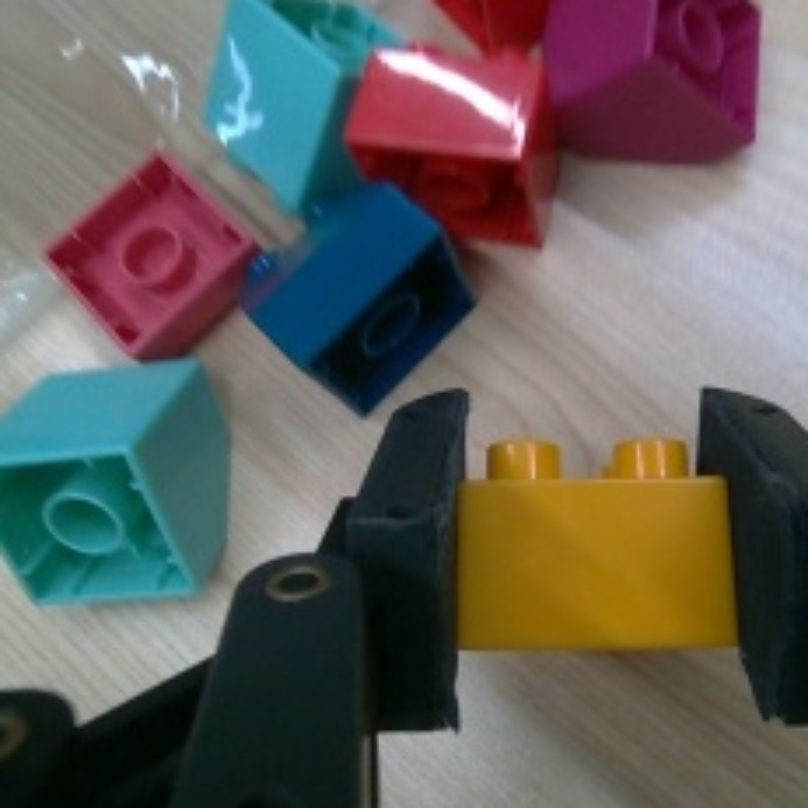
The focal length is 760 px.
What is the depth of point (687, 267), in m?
0.146
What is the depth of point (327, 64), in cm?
13.0
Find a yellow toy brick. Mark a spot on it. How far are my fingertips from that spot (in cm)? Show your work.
Where the fingertips would meet: pixel (580, 440), depth ≈ 11.2 cm
Yellow toy brick: pixel (596, 557), depth ≈ 8.6 cm
Ahead = object depth − fingertip depth = 8.6 − 11.2 = -2.6 cm
Right of the fingertips ≈ 0.0 cm
Down from the fingertips ≈ 1.2 cm
Distance = √(ahead² + right² + down²) = √((-2.6)² + 0.0² + 1.2²) = 2.9 cm
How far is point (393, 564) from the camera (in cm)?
7.1
